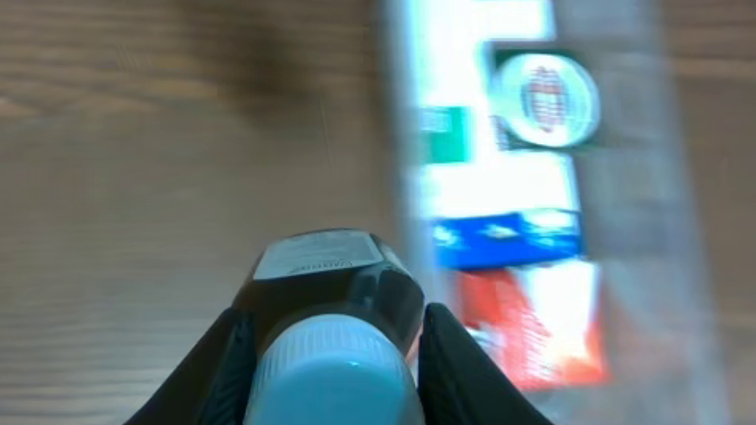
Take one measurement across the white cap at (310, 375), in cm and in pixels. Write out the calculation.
Actual size ≈ 2.3 cm
Edge pixels: (255, 375), (411, 375)
Apparent size = 411 - 255 = 156 px
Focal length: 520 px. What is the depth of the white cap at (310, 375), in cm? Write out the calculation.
Distance = focal length × actual size / apparent size = 520 × 2.3 / 156 = 7.7 cm
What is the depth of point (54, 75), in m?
0.33
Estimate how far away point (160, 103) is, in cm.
33.4
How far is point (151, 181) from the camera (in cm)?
32.5
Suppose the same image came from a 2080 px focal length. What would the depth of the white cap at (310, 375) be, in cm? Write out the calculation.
Distance = focal length × actual size / apparent size = 2080 × 2.3 / 156 = 30.7 cm
